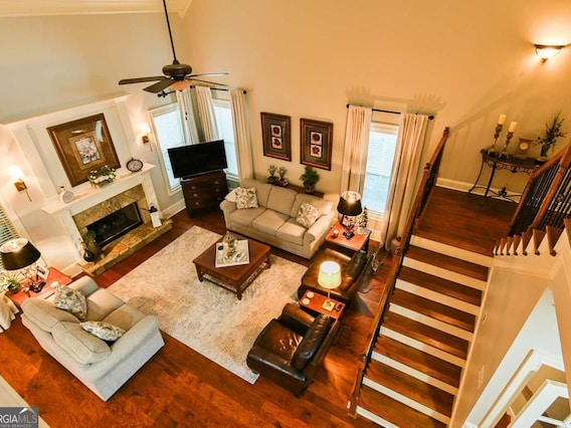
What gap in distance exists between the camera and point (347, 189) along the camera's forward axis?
234 inches

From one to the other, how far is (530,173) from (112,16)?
6.72m

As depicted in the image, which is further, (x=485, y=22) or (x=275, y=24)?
(x=275, y=24)

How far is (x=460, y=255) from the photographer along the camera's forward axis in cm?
371

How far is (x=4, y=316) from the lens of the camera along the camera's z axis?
4811 mm

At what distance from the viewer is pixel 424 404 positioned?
339cm

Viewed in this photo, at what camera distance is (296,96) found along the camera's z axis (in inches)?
228

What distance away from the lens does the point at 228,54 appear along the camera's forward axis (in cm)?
613

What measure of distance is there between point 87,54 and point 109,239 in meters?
3.22

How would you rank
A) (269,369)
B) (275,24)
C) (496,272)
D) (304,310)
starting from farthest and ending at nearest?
1. (275,24)
2. (304,310)
3. (269,369)
4. (496,272)

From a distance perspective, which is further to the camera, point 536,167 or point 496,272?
point 536,167

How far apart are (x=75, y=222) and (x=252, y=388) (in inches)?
161

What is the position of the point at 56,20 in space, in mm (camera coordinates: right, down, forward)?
(-3262, -2766, 4669)

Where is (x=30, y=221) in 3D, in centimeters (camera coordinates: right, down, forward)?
(-389, 11, 501)

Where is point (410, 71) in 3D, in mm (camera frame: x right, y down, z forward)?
(1840, -2089, 4596)

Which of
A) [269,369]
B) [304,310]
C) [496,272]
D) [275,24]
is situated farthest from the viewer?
[275,24]

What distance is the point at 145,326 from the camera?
411cm

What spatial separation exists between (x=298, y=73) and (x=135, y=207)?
164 inches

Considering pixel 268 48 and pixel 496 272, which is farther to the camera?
pixel 268 48

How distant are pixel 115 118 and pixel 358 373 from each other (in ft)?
18.3

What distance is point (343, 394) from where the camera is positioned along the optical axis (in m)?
3.94

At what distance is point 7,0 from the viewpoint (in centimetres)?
410

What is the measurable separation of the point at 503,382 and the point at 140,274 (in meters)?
5.44
